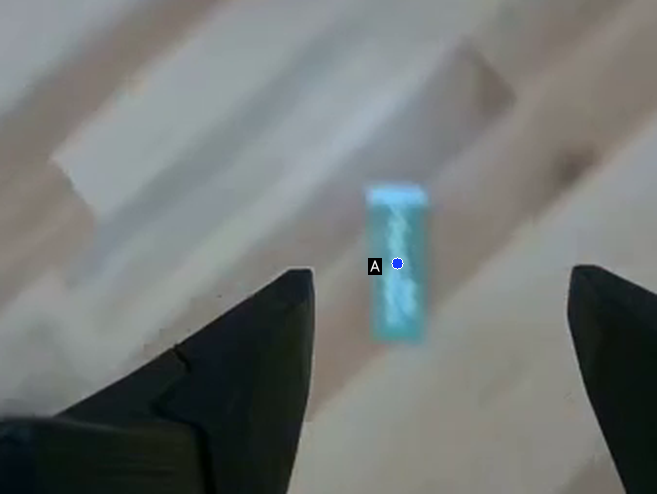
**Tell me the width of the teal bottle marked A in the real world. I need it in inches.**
1.0

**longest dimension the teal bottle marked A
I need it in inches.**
2.7

